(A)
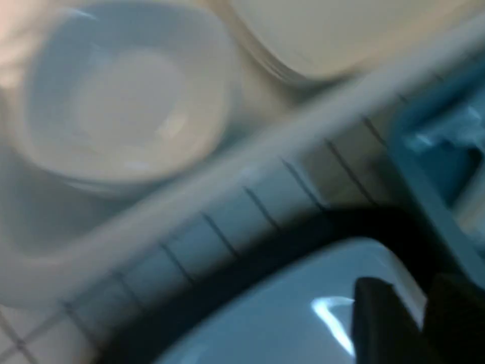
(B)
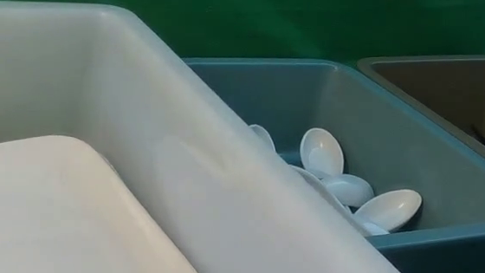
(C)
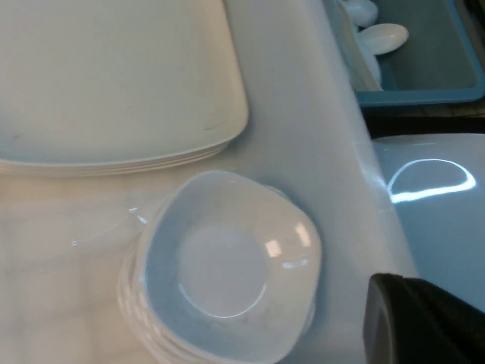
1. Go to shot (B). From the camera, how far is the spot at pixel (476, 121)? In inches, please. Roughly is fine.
~35 in
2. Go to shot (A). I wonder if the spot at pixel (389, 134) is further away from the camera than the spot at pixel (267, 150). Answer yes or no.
yes
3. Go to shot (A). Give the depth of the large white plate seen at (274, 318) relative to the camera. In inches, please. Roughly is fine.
~14 in
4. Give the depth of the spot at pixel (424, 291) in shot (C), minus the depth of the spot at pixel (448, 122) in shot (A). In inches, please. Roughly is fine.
-11 in
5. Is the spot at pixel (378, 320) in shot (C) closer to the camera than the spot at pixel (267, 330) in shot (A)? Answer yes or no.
yes
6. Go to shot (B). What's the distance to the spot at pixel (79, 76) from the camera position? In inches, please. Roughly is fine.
~24 in
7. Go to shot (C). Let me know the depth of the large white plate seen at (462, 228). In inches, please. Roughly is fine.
~20 in
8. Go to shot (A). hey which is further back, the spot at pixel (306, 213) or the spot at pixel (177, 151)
the spot at pixel (306, 213)
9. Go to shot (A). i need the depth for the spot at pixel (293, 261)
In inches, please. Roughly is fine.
~14 in
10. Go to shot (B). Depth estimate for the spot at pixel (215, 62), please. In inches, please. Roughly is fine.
~28 in
